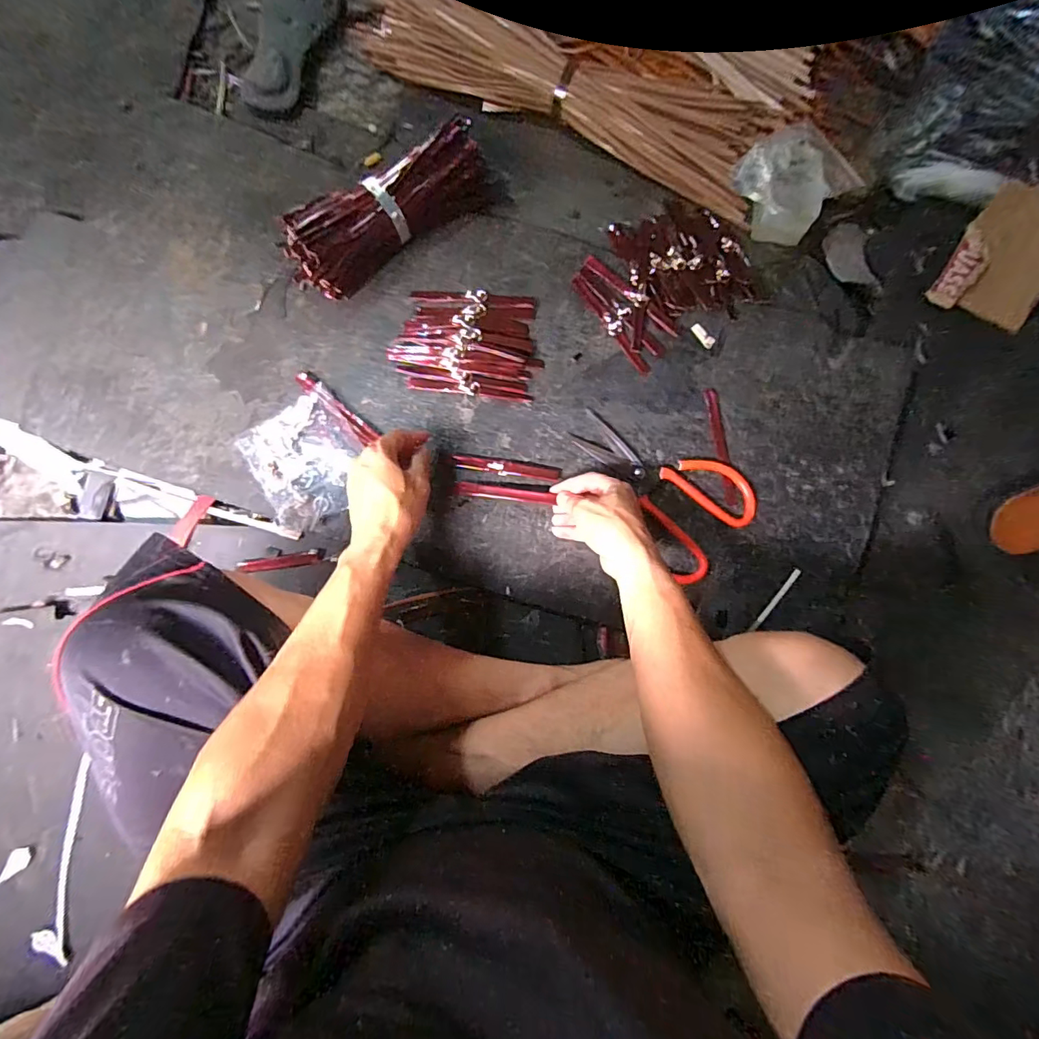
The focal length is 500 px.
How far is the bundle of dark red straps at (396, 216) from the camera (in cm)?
56.8
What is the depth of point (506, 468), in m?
0.56
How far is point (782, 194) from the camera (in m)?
0.60
